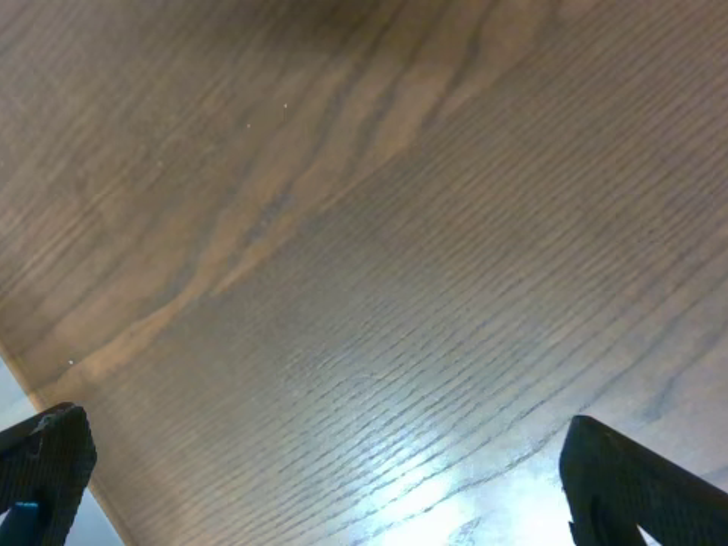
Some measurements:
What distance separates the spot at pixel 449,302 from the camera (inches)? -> 10.1
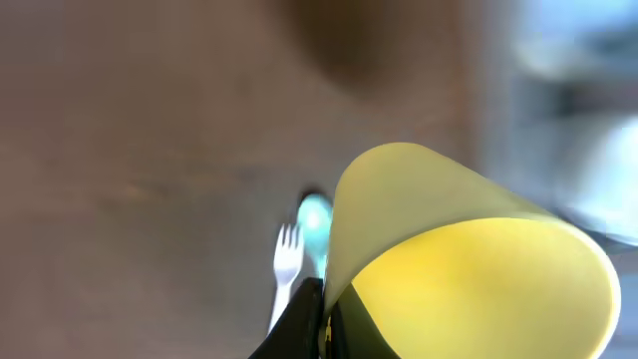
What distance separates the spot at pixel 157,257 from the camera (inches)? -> 12.6
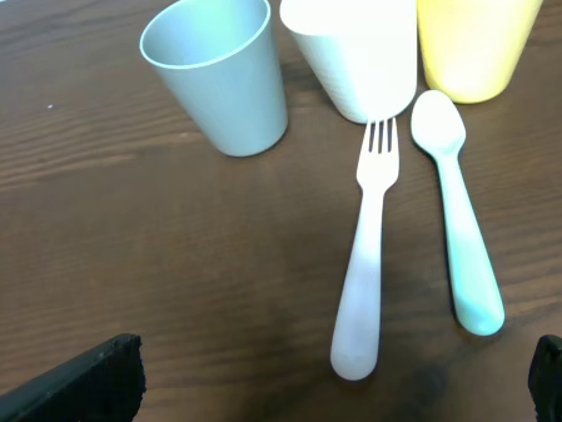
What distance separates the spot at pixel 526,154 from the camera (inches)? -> 9.0
